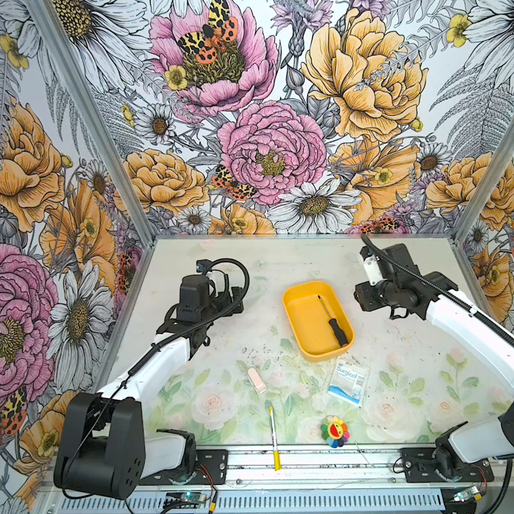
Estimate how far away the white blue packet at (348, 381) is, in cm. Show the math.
Endpoints: (344, 400), (353, 362)
Real span: about 10.3 cm
Span in the image = sqrt((353 - 344)^2 + (400 - 362)^2) = 39 px
Focal length: about 330 px
Distance = focal length * real span / span in the image = 330 * 10.3 / 39 = 87.2 cm
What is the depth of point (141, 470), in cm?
46.2
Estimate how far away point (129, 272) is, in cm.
115.8
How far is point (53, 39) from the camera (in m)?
0.75
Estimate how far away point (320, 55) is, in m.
0.82
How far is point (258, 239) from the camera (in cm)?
125.2
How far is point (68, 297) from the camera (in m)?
0.82
